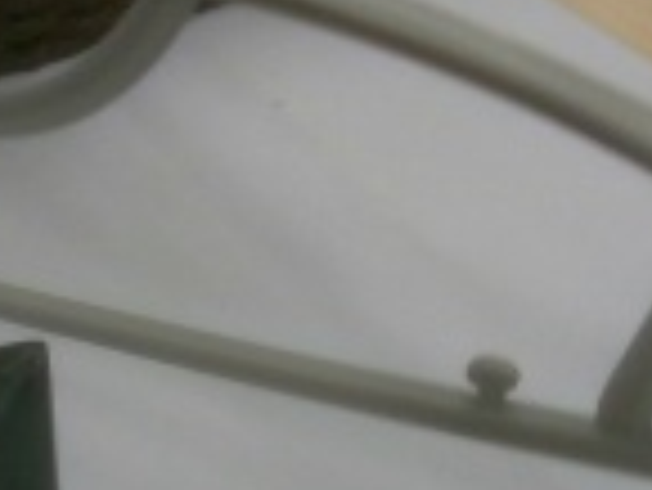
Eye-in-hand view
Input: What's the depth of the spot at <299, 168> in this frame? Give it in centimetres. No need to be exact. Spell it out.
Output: Thirty-nine centimetres.
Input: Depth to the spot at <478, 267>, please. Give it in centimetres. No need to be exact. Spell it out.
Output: Thirty-six centimetres.
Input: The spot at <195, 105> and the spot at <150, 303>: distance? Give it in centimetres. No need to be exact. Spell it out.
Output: Eleven centimetres.
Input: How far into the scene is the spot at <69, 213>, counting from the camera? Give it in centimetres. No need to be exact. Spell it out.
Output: Thirty-five centimetres.
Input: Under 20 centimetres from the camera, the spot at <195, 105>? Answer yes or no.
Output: No.
